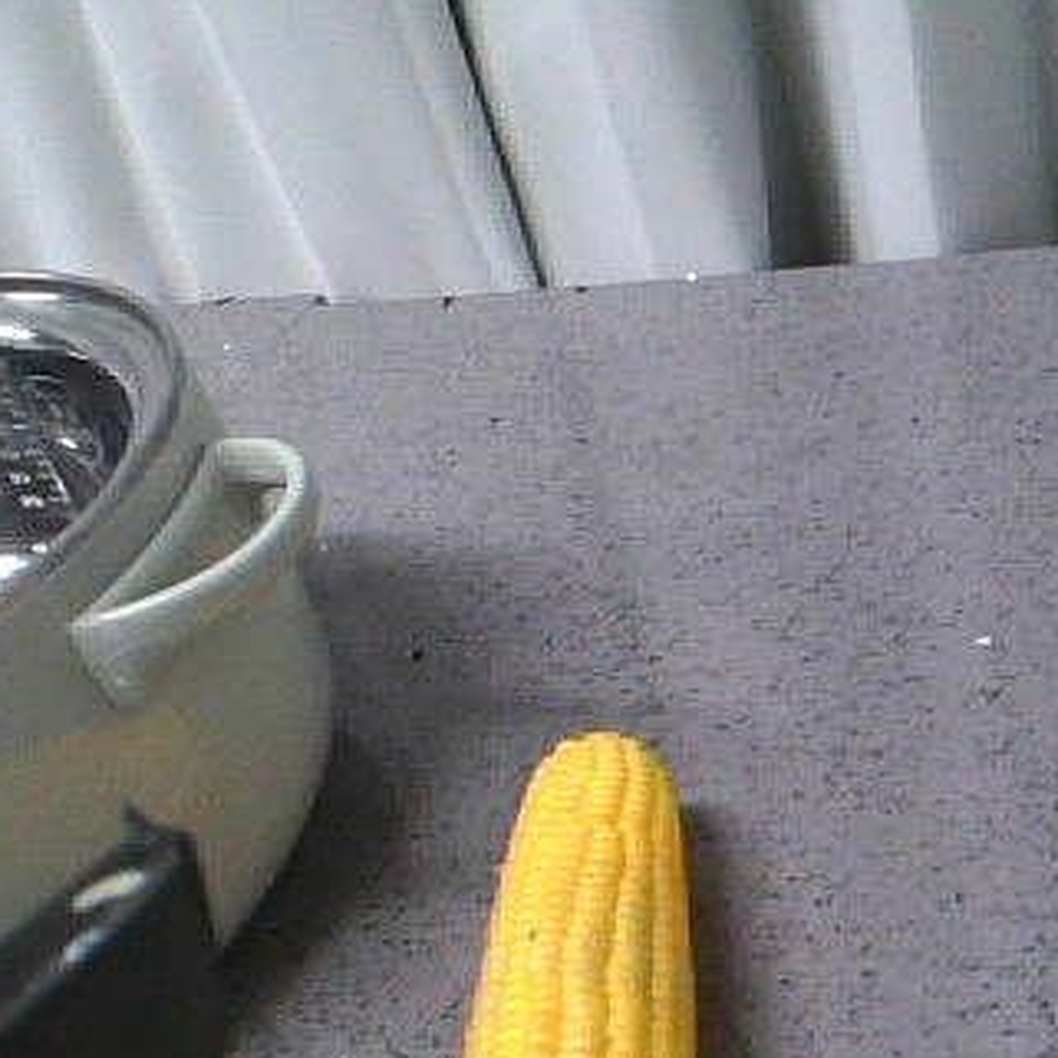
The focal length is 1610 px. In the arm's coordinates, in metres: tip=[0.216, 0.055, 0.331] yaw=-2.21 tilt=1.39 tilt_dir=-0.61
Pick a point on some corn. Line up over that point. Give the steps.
Corn: pixel (575, 1036)
Going straight down, the gripper lands: below the image
Error right in the image ≈ -0.059 m
Error up in the image ≈ 0.135 m
Image right, in the arm's axes = (cos(yaw), sin(yaw)) = (cos(-2.21), sin(-2.21)) = (-0.597, -0.803)
Image up, in the arm's axes = (-sin(yaw), cos(yaw)) = (0.803, -0.597)
Move = error right · image right + error up · image up = -0.059 · (-0.597, -0.803) + 0.135 · (0.803, -0.597) = (0.144, -0.033) m
New position = tip + move = (0.216, 0.055) + (0.144, -0.033) = (0.360, 0.022) m
Length of the move = √(0.144² + (-0.033)²) = 0.148 m
Lined up before the move (within 0.02 m)? 0.148 ≥ 0.02, so no
